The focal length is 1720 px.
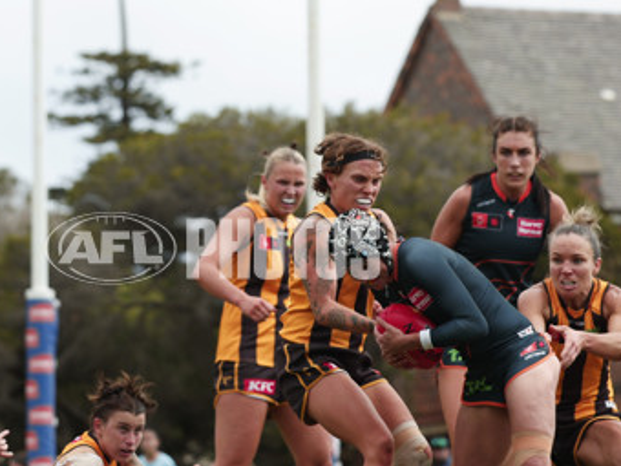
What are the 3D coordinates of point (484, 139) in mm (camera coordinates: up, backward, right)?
(2568, -47738, 4802)

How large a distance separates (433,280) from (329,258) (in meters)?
0.72

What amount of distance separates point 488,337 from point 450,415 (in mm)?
1401

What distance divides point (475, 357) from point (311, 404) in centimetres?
92

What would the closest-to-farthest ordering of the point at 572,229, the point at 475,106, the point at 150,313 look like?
the point at 572,229 → the point at 150,313 → the point at 475,106

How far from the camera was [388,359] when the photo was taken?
8654mm

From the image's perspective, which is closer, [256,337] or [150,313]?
[256,337]

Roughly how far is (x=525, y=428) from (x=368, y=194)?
59.1 inches

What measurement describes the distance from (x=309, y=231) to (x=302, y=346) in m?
0.72

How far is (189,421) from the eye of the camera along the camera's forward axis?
156 feet

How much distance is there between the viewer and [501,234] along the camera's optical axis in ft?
33.6

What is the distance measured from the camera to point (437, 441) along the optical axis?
1957cm

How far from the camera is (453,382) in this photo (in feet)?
33.3

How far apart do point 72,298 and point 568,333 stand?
3837cm

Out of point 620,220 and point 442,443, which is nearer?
point 442,443

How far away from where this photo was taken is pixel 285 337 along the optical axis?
9.46m

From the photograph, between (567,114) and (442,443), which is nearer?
(442,443)

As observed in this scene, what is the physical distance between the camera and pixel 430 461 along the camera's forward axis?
972 cm

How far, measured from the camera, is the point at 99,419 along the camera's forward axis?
960cm

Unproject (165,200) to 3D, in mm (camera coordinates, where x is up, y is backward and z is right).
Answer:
(847, -44058, -3731)

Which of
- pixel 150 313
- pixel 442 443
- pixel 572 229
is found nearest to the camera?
pixel 572 229

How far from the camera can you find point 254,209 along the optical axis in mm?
10476

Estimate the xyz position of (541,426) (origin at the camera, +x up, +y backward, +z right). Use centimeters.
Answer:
(-98, -877, 117)
